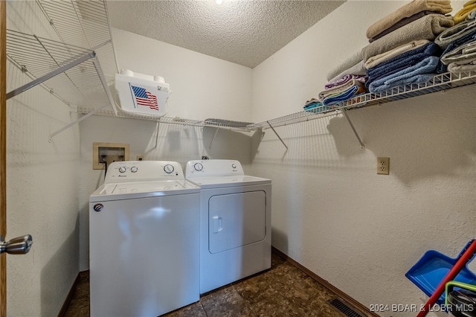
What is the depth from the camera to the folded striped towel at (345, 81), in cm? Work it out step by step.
Opposite edges: (324, 85), (366, 78)
True span parallel to the image plane ≈ 28.9 cm
Span in the image = √((366 − 324)² + (85 − 78)²) = 43 px
Focal length ≈ 180 px
Depth = focal length × true span ÷ span in the image = 180 × 28.9 ÷ 43 = 121.0 cm
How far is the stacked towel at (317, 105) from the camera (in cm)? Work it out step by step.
Opposite edges: (304, 105), (328, 109)
True span parallel to the image plane ≈ 19.6 cm
Span in the image = √((328 − 304)² + (109 − 105)²) = 24 px
Depth = focal length × true span ÷ span in the image = 180 × 19.6 ÷ 24 = 147.0 cm
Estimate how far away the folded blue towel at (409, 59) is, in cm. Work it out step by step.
Opposite edges: (367, 74), (440, 47)
True span parallel to the image plane ≈ 39.0 cm
Span in the image = √((440 − 367)² + (74 − 47)²) = 78 px
Depth = focal length × true span ÷ span in the image = 180 × 39.0 ÷ 78 = 90.0 cm
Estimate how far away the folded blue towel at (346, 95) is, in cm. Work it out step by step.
Opposite edges: (323, 104), (363, 87)
True span parallel to the image plane ≈ 28.2 cm
Span in the image = √((363 − 323)² + (104 − 87)²) = 43 px
Depth = focal length × true span ÷ span in the image = 180 × 28.2 ÷ 43 = 118.0 cm
